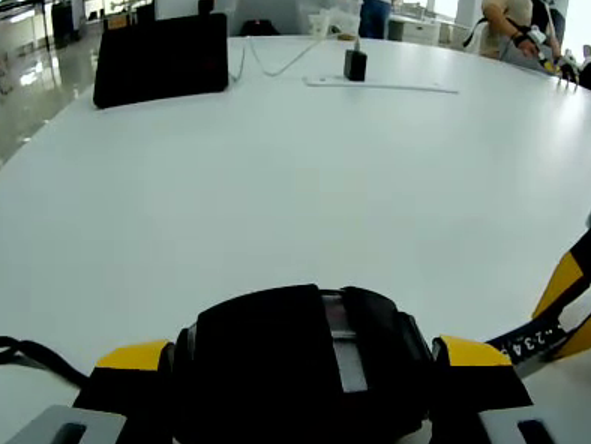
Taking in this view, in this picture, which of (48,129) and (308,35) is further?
(308,35)

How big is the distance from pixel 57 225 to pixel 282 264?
0.21 metres

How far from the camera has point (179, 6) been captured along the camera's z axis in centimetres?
387.2

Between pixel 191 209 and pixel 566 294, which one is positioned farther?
pixel 191 209

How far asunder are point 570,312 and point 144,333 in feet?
0.96

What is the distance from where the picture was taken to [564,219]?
0.24 meters

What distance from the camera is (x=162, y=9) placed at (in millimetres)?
3808

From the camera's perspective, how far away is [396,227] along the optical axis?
239 millimetres

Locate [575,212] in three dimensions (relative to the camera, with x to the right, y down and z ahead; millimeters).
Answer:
(315, -3, 255)

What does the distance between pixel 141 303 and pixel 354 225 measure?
0.16 m

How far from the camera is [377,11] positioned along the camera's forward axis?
2267 millimetres

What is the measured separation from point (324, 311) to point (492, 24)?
1.66m

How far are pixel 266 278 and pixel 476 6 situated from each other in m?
6.55

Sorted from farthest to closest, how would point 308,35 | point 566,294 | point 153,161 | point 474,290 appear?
point 308,35, point 153,161, point 474,290, point 566,294

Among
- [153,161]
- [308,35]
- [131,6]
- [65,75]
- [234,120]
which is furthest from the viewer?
[131,6]

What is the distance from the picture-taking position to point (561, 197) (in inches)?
10.89

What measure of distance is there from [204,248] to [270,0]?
114.7 cm

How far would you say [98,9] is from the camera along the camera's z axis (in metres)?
3.87

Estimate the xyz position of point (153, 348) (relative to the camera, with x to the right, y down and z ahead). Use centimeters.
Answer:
(-4.6, 4.1, 9.0)

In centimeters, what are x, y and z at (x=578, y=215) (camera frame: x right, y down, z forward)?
(31.7, 0.1, 25.1)

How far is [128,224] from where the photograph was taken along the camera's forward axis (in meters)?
0.23

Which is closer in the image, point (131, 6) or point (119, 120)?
point (119, 120)

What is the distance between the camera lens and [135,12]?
3989mm
